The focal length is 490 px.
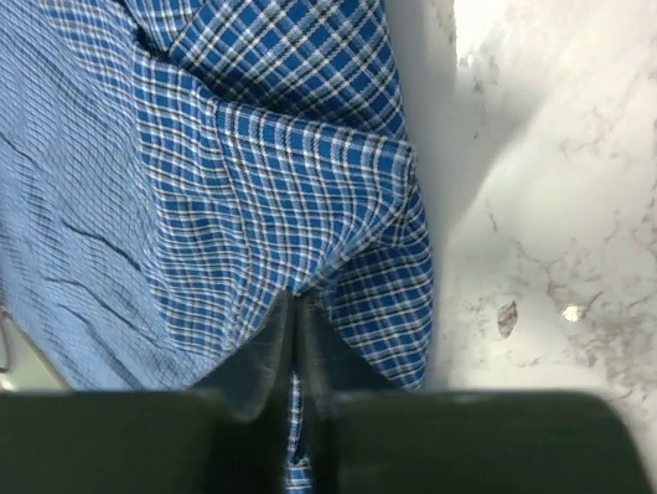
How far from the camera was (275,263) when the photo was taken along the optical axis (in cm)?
15.0

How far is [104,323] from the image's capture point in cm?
39.1

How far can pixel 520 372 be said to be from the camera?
15.5 cm

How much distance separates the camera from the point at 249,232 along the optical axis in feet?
0.489

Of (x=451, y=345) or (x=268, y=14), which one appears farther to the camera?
(x=451, y=345)

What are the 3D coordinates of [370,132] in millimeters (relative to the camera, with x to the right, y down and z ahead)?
(9, -26, 112)

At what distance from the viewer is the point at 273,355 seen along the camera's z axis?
0.098 meters

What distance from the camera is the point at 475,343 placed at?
0.162 meters

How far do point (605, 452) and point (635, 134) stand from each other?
100mm

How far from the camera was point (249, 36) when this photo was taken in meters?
0.112

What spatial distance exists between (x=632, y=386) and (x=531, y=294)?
34mm

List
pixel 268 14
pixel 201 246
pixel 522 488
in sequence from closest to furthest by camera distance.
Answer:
pixel 522 488 → pixel 268 14 → pixel 201 246

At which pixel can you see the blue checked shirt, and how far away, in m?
[280, 175], 0.128 m

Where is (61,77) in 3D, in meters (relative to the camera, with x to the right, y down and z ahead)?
(-0.153, -0.097, 0.266)

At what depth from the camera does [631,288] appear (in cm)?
12.4

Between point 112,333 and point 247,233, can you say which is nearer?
point 247,233

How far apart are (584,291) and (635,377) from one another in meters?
0.027

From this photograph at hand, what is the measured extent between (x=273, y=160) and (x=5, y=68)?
0.983 ft
